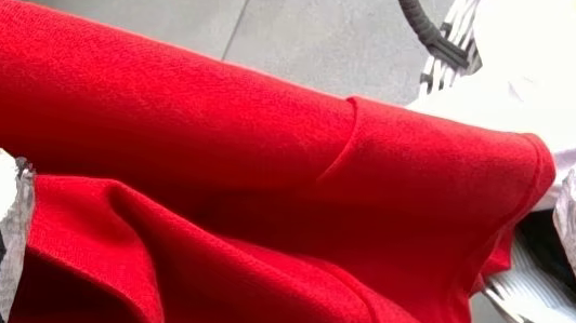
(1) The surface at (x=518, y=64) is how far from the camera (mm)?
Solution: 486
(2) the depth at the surface at (x=562, y=303) (mm)?
Solution: 494
(3) What's the range from the camera to the surface at (x=519, y=93) (mm)?
Solution: 481
(4) What's the distance to the surface at (x=550, y=107) from the camera position (mm)?
Solution: 466
